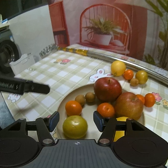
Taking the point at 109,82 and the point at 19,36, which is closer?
the point at 109,82

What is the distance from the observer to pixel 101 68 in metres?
0.39

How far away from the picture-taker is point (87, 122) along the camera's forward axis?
0.672 feet

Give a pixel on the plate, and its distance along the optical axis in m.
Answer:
(91, 130), 0.189 m

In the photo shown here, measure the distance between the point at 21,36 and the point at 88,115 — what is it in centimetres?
154.1

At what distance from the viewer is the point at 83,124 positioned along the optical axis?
0.501 feet

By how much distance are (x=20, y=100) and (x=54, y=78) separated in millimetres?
151

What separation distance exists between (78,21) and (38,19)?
2.542 ft

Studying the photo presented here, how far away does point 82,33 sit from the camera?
2.458 feet

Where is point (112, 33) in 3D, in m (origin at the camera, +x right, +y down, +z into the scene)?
(0.221, -0.380, 0.628)

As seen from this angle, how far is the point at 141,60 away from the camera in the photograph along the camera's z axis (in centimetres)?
62.9

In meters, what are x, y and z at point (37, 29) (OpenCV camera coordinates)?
(-0.650, -0.802, 1.111)

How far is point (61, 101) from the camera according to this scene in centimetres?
23.1

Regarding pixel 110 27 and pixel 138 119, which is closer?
pixel 138 119

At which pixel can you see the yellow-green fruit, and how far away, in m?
(75, 126), 0.147 m

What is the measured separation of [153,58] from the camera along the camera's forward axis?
559 millimetres

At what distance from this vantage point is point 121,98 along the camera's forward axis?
0.19 meters

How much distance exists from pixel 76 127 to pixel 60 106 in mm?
92

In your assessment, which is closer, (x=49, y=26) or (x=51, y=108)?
(x=51, y=108)
